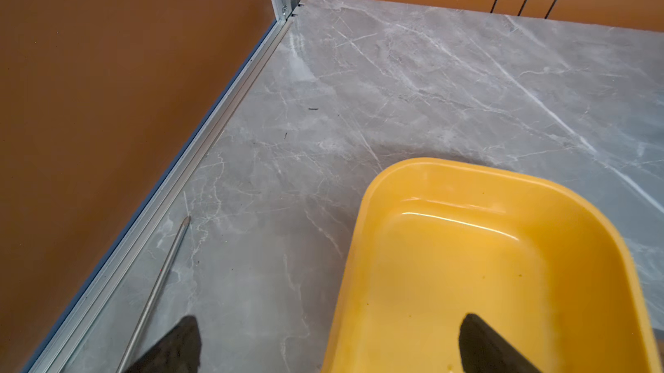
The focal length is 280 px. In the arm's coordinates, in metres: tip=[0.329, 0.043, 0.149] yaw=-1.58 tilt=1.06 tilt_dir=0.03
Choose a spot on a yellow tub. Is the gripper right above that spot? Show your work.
Yellow tub: pixel (487, 242)
Spot straight below the gripper: (337, 349)
Gap right in the image ≈ 0.130 m
Gap up in the image ≈ 0.076 m
Image right, in the arm's axes = (cos(yaw), sin(yaw)) = (cos(-1.58), sin(-1.58)) = (-0.009, -1.000)
Image up, in the arm's axes = (-sin(yaw), cos(yaw)) = (1.000, -0.009)
Move = gap right × image right + gap up × image up = 0.130 × (-0.009, -1.000) + 0.076 × (1.000, -0.009) = (0.075, -0.131) m
Goal = tip + move = (0.329, 0.043) + (0.075, -0.131) = (0.404, -0.088) m
Distance to move = √(0.075² + (-0.131)²) = 0.151 m
Lined up (within 0.02 m)? 0.151 ≥ 0.02, so no
